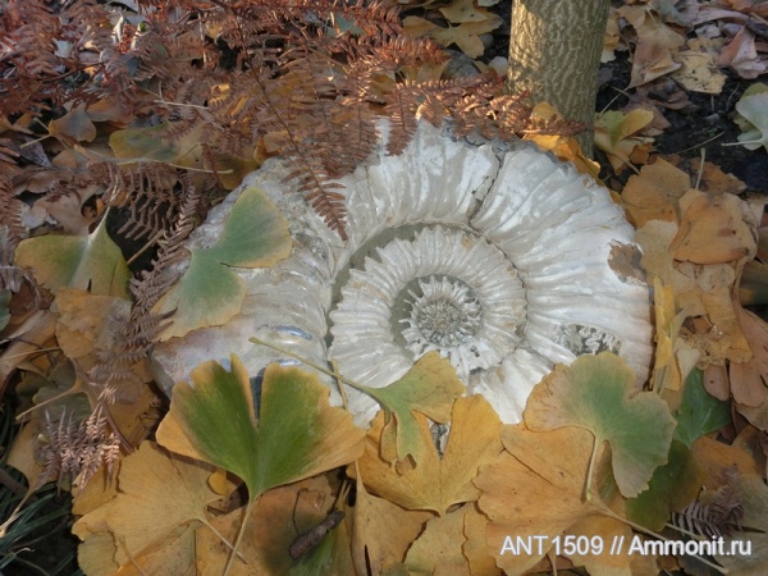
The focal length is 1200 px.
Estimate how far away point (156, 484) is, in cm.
44.4
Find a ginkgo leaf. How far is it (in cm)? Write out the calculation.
Location: (263, 440)
Edges: (170, 410), (362, 443)
Size in the image = sqrt((362 - 170)**2 + (443 - 410)**2) = 195 px
Actual size ~ 6.9 cm
Depth = focal length * actual size / size in the image = 1200 * 6.9 / 195 = 42.5 cm
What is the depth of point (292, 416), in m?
0.421
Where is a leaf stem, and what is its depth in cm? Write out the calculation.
Location: (314, 365)
Edges: (248, 338), (371, 392)
Size in the image = sqrt((371 - 248)**2 + (392 - 338)**2) = 134 px
Actual size ~ 4.9 cm
Depth = focal length * actual size / size in the image = 1200 * 4.9 / 134 = 43.9 cm
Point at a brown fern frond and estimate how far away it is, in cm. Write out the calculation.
Location: (74, 448)
Edges: (39, 460), (113, 434)
Size in the image = sqrt((113 - 39)**2 + (460 - 434)**2) = 78 px
Actual size ~ 2.9 cm
Depth = focal length * actual size / size in the image = 1200 * 2.9 / 78 = 44.6 cm
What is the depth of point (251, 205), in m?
0.451
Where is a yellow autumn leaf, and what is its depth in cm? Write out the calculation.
Location: (151, 513)
Edges: (94, 572), (200, 462)
Size in the image = sqrt((200 - 94)**2 + (572 - 462)**2) = 153 px
Actual size ~ 5.7 cm
Depth = focal length * actual size / size in the image = 1200 * 5.7 / 153 = 44.7 cm
